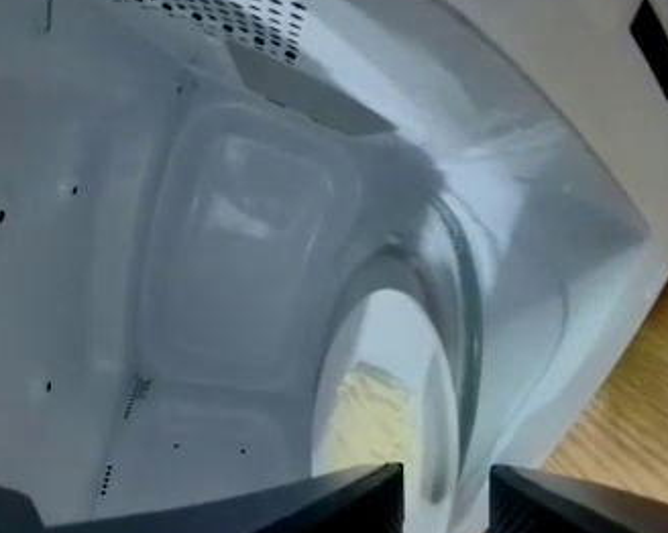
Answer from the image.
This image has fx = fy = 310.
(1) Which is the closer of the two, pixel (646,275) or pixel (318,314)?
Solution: Pixel (646,275) sits closer.
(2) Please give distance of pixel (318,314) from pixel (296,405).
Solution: Looks like 92mm.
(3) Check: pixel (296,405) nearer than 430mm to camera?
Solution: Yes
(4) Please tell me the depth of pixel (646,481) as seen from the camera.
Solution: About 55mm.
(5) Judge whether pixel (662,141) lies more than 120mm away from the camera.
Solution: No
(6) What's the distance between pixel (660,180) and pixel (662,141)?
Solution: approx 12mm
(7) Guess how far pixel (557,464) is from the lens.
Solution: It's 94mm away.
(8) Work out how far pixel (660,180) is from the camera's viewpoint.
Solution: Maybe 56mm.
